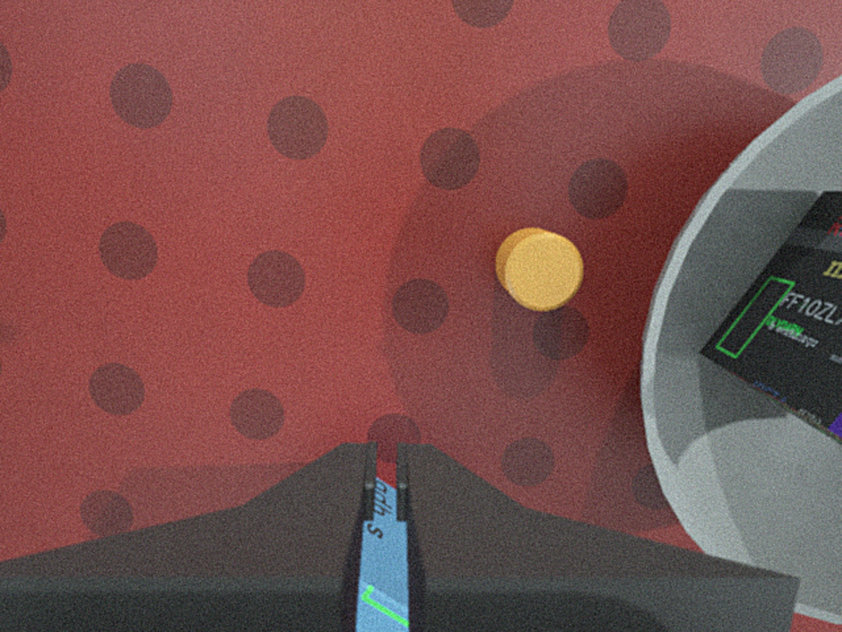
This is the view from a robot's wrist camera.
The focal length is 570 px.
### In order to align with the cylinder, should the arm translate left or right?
right

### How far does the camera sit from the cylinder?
0.177 meters

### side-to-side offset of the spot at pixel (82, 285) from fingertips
left: 0.108 meters

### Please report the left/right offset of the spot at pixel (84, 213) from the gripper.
left: 0.103 meters

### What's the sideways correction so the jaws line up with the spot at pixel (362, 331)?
left: 0.010 meters

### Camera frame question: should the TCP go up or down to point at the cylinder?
up

